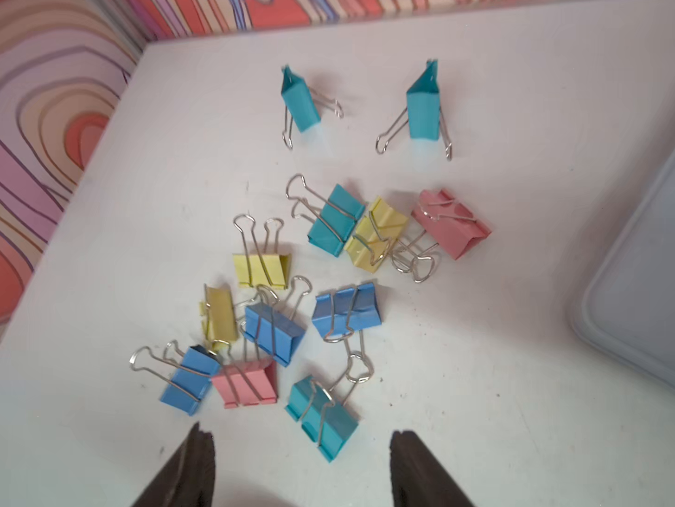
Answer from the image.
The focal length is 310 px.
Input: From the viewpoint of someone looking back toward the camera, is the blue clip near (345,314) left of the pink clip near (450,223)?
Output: no
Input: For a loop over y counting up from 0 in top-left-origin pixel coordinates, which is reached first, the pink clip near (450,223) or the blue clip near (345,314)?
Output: the pink clip
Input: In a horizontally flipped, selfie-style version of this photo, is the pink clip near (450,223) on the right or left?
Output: left
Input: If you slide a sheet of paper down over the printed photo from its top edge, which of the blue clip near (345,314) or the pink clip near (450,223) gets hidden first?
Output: the pink clip
